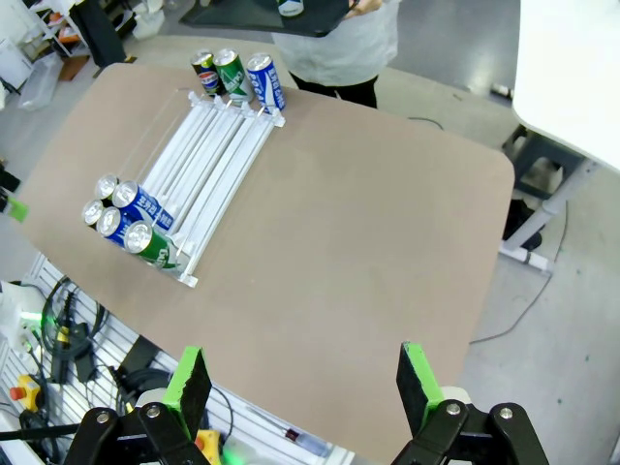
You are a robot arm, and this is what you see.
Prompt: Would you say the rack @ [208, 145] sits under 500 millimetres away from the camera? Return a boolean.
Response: false

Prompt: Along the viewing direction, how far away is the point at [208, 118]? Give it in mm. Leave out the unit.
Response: 728

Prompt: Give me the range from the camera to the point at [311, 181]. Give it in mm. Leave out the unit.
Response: 640

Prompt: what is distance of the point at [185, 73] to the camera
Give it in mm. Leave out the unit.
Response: 810

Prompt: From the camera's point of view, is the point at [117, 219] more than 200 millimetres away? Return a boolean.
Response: true

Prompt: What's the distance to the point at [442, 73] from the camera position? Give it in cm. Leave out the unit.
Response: 179.9

